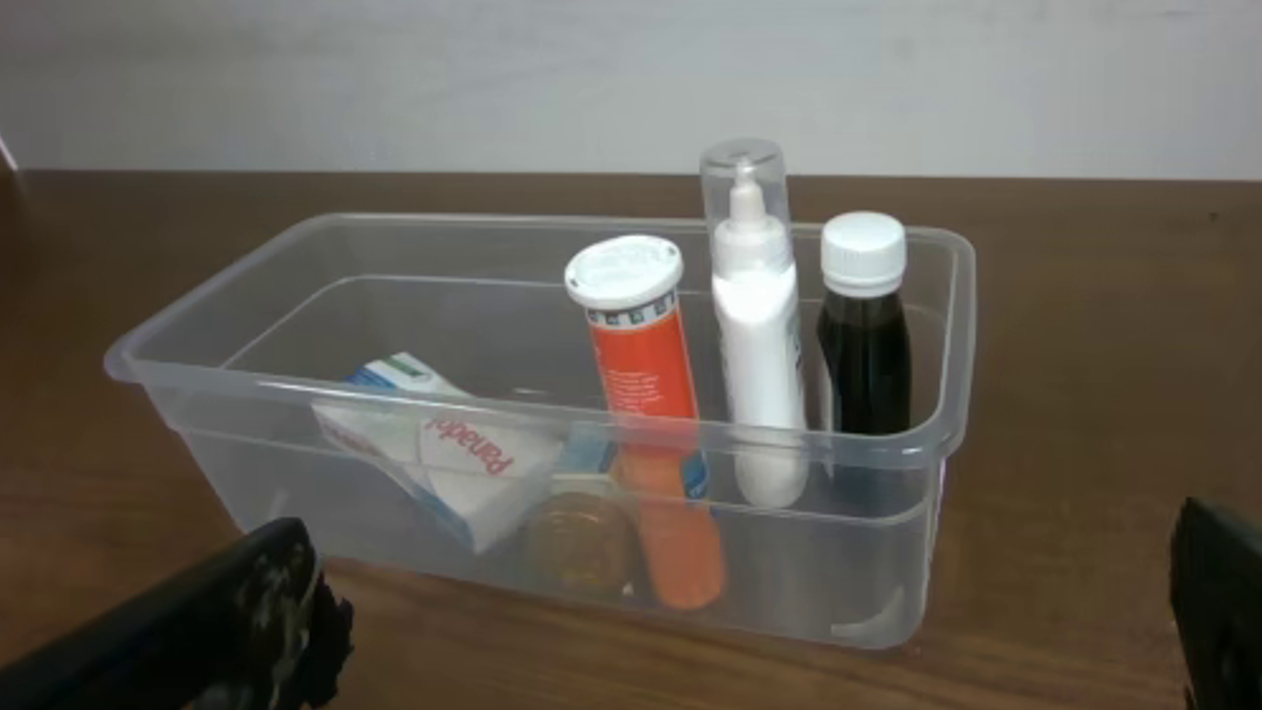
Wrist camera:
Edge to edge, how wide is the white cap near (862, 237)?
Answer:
~0.029 m
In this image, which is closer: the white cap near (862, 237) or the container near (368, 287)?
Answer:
The white cap
